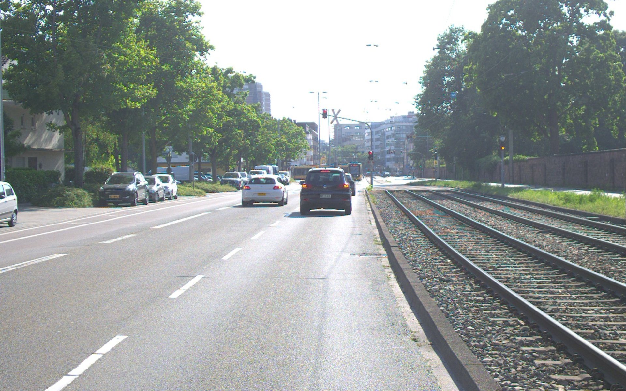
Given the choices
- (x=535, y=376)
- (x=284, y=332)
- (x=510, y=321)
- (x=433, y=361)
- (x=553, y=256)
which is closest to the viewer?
(x=535, y=376)

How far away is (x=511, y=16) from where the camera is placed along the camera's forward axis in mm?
76540

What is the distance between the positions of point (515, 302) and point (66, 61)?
4606 cm

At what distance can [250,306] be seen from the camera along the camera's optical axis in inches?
502

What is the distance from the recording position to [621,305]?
1318 cm

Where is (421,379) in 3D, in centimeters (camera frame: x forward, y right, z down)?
(849, 84, 142)

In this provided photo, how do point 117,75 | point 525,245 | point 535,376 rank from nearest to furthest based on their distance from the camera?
point 535,376, point 525,245, point 117,75

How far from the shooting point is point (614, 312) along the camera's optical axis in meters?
12.5

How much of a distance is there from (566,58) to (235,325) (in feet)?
232

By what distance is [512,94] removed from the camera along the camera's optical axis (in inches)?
3007

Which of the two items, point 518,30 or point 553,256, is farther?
point 518,30

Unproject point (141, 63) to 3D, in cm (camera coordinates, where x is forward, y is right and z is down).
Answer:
(5823, -884, -666)

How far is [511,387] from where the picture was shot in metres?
7.91

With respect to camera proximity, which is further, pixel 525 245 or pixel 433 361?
pixel 525 245

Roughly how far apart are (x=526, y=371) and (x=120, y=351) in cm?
347

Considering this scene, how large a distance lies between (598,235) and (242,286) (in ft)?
43.9

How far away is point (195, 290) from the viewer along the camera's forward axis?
14524 millimetres

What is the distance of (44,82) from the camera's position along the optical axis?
182 ft

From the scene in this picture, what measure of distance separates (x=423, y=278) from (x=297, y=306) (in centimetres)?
283

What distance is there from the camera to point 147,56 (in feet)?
196

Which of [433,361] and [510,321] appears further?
[510,321]

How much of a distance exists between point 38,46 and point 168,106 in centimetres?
1269

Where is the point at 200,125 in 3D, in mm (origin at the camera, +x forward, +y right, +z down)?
(79609, -7882, -4664)
